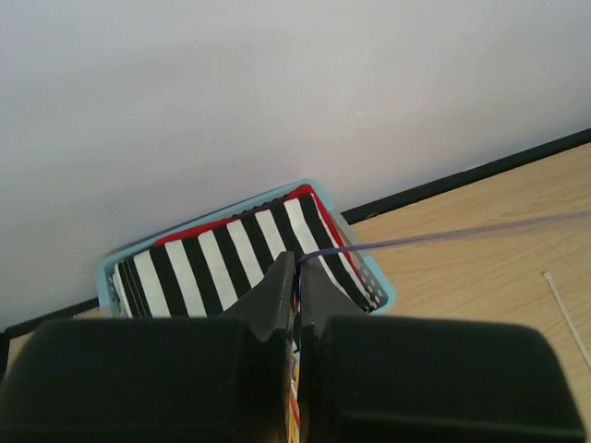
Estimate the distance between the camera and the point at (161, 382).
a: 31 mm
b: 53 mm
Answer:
a
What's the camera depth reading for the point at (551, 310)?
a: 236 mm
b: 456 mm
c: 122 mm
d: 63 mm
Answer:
b
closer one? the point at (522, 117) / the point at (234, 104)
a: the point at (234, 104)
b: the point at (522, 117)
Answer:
a
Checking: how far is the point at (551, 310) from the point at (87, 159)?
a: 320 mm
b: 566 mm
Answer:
b
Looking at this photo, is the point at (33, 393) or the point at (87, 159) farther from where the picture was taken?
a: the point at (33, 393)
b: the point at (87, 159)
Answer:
b
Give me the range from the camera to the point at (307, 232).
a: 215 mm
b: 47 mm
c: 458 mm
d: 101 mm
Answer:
c
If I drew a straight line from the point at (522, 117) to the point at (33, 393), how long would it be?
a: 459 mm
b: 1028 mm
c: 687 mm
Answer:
c
